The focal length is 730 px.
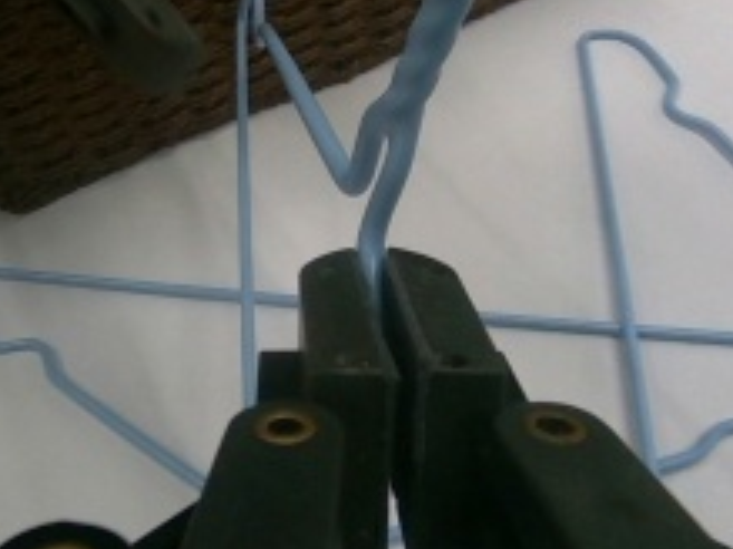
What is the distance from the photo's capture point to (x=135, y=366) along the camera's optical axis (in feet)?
0.963

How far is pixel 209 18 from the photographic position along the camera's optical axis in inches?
12.95

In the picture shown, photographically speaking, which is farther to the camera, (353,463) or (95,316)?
(95,316)

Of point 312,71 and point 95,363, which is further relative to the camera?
point 312,71

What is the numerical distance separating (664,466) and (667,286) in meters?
0.078

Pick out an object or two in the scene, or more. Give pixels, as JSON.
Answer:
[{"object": "blue wire hanger", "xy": [399, 132]}]

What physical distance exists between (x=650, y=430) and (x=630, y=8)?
25.0cm

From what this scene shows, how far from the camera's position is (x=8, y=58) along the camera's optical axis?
29.5cm

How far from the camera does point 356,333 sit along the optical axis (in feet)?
0.283

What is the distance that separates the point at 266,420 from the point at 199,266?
260 millimetres

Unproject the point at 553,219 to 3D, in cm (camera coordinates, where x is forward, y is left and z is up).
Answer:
(32.2, -8.0, 2.4)

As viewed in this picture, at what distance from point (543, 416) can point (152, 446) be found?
224mm

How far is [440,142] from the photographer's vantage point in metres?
0.357

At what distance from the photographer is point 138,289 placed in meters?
0.315

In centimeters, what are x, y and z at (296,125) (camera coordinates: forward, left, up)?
(37.2, 3.7, 7.6)

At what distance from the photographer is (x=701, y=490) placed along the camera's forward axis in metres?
0.248

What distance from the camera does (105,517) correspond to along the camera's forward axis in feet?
0.838

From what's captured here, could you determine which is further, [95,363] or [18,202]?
[18,202]
